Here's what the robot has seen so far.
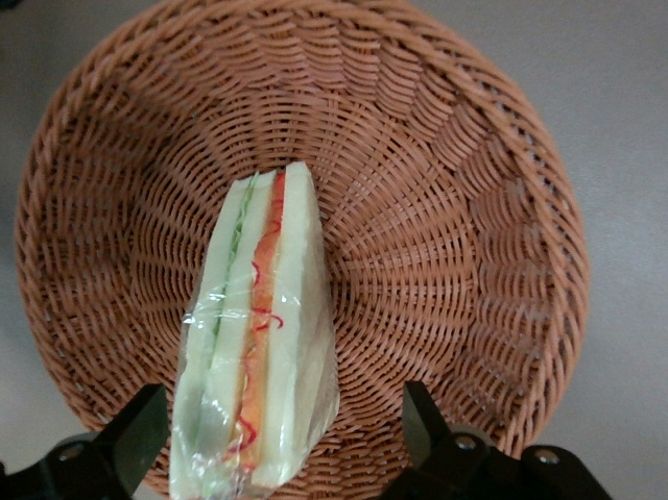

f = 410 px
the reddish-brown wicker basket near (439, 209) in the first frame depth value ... 21.9cm.
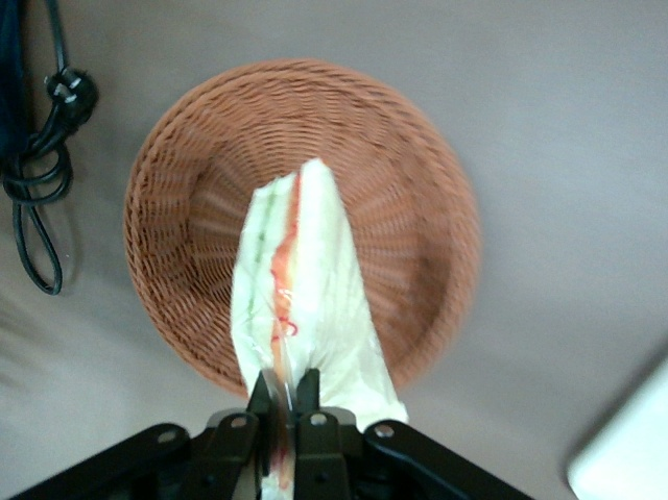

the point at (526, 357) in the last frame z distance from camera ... 37.5cm.
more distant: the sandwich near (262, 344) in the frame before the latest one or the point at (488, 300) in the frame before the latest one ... The point at (488, 300) in the frame before the latest one.
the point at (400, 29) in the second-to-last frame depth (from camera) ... 16.5cm.
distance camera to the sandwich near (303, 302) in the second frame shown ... 16.2cm.
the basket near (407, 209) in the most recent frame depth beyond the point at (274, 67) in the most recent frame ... 5.2cm.
